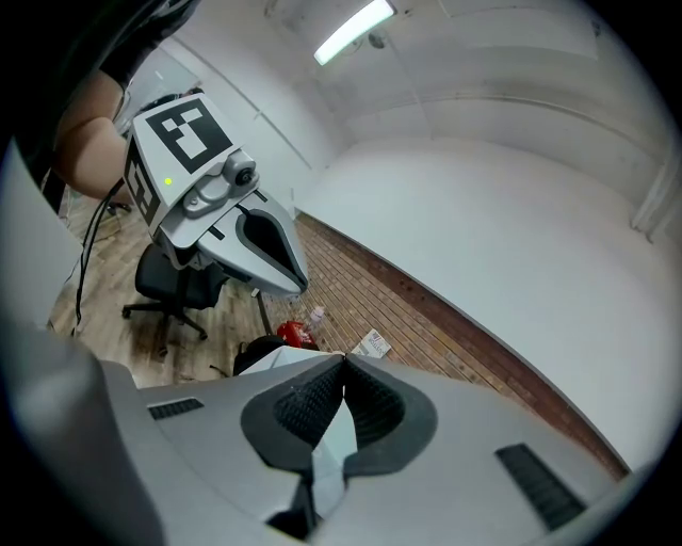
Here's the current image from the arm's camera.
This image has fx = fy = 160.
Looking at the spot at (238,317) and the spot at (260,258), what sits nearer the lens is the spot at (260,258).
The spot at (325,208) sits 2.02m from the camera.
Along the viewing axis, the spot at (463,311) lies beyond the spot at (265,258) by 0.62m.
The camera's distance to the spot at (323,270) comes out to 1.72m.
